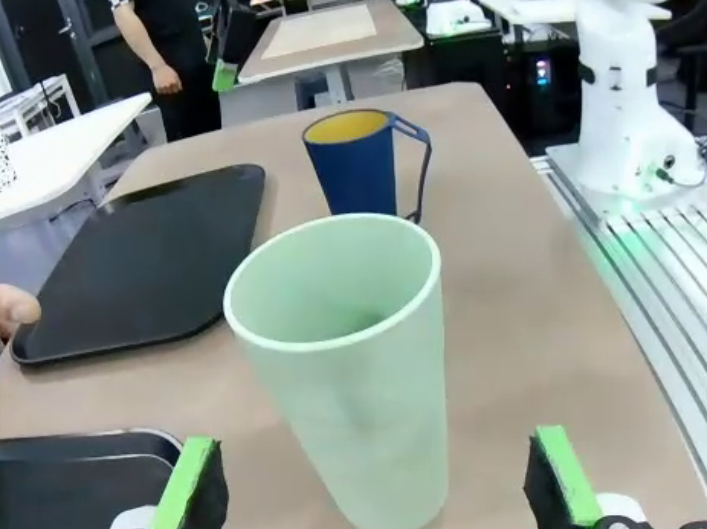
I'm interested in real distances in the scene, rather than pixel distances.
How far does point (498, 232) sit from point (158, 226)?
40.8 centimetres

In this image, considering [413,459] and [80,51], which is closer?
[413,459]

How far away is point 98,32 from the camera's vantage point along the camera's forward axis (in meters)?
4.243

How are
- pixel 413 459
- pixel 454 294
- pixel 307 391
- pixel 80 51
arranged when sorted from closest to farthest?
1. pixel 307 391
2. pixel 413 459
3. pixel 454 294
4. pixel 80 51

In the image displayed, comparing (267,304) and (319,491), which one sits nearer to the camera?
(267,304)

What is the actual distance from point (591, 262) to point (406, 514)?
0.278 metres

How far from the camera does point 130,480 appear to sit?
0.343 m

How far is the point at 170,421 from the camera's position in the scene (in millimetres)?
388

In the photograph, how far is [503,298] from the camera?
16.86 inches

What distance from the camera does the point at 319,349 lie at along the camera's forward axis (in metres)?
0.182

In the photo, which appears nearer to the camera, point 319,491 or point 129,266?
point 319,491

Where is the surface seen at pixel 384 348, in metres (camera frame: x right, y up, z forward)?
(0.010, -0.029, 0.189)

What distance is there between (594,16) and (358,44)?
4.028 ft

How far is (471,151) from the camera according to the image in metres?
0.653

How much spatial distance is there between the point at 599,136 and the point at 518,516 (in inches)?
24.30

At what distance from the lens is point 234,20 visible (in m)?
0.532

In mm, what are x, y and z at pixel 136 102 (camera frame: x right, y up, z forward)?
(-576, 433, 1356)

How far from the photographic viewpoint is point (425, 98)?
83.8 cm

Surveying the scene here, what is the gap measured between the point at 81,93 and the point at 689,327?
5139mm

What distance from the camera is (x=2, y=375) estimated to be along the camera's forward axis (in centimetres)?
48.2

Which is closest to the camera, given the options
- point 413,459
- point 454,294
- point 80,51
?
point 413,459

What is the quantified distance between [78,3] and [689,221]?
4.957 m

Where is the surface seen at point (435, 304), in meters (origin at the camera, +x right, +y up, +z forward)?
(0.030, -0.015, 0.203)
